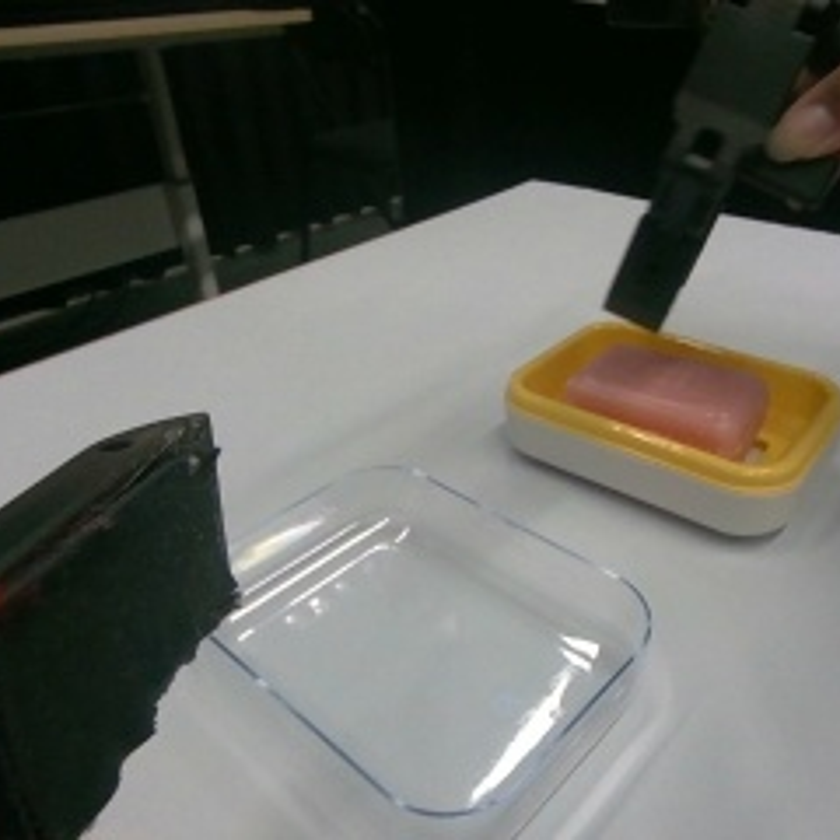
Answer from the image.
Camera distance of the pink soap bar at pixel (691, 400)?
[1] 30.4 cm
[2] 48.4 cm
1
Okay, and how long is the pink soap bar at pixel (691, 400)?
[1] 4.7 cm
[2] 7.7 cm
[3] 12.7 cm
2
